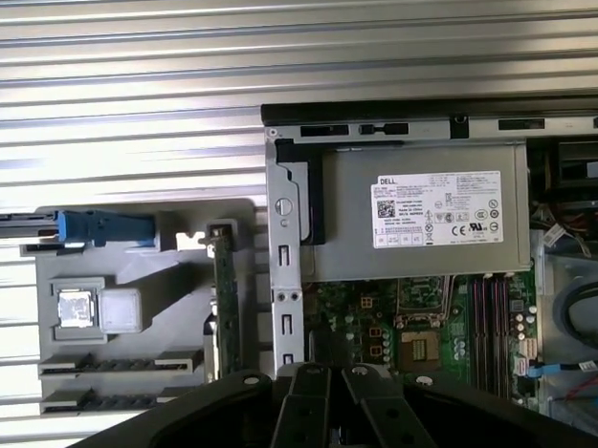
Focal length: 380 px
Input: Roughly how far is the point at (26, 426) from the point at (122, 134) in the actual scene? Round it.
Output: Approximately 0.31m
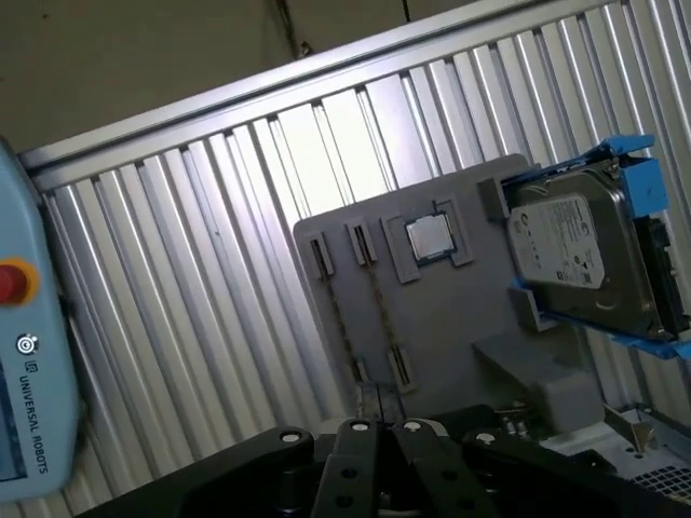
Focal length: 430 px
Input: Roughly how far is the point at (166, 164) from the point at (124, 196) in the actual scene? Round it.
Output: Approximately 0.05m
